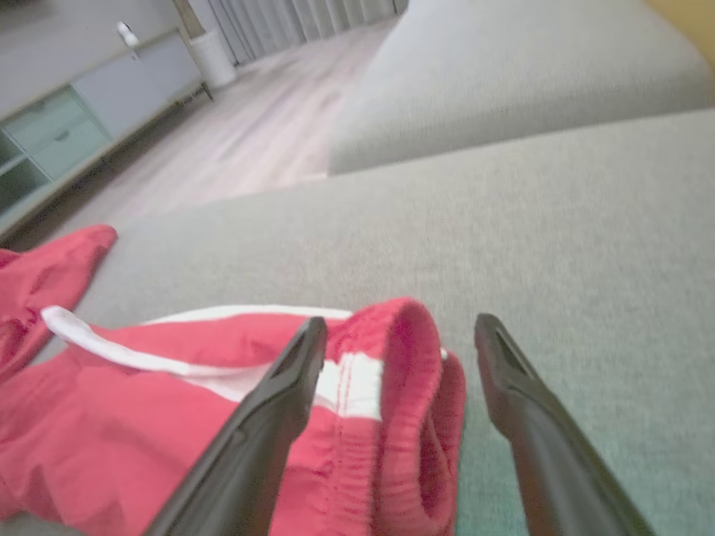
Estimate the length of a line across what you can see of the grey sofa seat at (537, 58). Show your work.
True size: about 50.1 cm
Edge pixels: (351, 92), (679, 33)
Size in pixels = sqrt((679 - 351)^2 + (92 - 33)^2) = 333 px
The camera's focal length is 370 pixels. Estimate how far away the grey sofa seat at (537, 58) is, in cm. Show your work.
Depth = focal length * true size / size in pixels = 370 * 50.1 / 333 = 55.7 cm
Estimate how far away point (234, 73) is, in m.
3.012
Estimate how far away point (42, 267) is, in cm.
35.5
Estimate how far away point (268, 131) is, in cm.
181.6
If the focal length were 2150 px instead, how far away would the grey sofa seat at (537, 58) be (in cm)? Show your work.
Depth = focal length * true size / size in pixels = 2150 * 50.1 / 333 = 323.5 cm
